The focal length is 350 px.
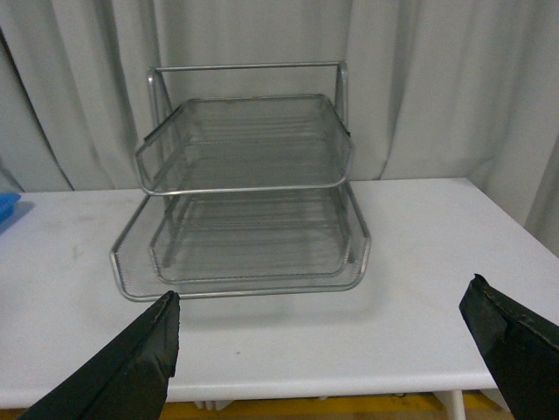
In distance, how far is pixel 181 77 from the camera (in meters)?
0.605

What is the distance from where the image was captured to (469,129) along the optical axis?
2.197 feet

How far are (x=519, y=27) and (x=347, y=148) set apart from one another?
0.407 meters

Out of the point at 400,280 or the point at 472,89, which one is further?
the point at 472,89

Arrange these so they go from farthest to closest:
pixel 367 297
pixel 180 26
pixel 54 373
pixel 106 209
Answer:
pixel 106 209 > pixel 180 26 > pixel 367 297 > pixel 54 373

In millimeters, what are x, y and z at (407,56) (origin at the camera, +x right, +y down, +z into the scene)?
(230, -284, 623)

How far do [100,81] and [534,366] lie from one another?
2.277 feet

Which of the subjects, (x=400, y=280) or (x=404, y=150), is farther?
(x=404, y=150)

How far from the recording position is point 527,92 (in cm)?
62.1

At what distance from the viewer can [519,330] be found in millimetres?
78

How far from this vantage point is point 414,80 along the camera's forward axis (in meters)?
0.644

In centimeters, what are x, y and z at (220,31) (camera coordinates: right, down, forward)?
(-9.6, -29.5, 55.9)

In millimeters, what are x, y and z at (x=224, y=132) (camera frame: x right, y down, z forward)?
(-104, -155, 660)

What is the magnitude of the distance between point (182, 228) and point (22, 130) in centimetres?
38.3

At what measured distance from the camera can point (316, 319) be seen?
43.6 centimetres

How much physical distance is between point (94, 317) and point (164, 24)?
45.1 cm

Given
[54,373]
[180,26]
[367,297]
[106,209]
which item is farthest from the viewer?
[106,209]

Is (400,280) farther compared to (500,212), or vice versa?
(500,212)

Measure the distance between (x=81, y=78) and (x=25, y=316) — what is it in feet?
1.311

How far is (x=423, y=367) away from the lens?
0.373m

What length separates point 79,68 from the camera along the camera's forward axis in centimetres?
59.3

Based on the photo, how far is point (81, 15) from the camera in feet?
1.819

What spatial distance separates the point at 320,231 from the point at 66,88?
515 mm
